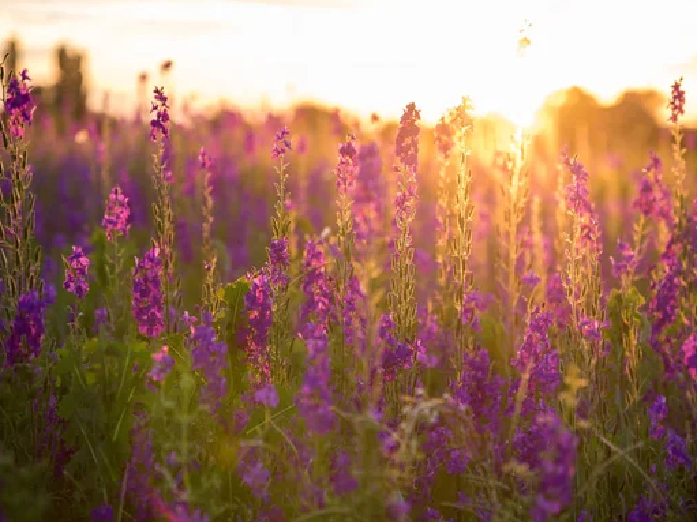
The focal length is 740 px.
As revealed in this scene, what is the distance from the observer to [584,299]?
10.0 ft

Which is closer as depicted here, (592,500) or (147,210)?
(592,500)

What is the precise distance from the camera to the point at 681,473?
11.0 feet

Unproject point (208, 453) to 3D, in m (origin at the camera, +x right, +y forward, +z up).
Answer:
(-0.50, 2.62, -0.68)

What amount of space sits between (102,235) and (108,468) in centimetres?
88

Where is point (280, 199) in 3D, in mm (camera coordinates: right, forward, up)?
(-301, 3284, 271)

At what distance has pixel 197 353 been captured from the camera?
2539mm

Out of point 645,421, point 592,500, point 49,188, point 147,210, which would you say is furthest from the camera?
point 49,188

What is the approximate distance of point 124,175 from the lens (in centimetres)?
689

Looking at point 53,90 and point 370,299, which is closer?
point 370,299

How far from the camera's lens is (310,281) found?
3.28 m

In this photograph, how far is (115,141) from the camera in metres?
13.4

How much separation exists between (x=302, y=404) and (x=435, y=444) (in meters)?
1.07

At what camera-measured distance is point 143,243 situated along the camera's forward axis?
26.1ft

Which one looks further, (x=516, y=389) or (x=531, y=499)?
(x=516, y=389)

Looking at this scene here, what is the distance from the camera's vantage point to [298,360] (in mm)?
3457

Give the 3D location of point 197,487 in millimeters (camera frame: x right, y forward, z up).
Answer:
(-460, 2262, -689)

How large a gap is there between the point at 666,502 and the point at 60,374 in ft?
7.99

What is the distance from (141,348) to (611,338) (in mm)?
1984

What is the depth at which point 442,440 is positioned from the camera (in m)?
3.10

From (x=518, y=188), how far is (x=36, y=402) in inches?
97.4

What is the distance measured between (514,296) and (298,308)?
1120 millimetres

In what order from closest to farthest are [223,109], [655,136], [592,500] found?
[592,500]
[223,109]
[655,136]
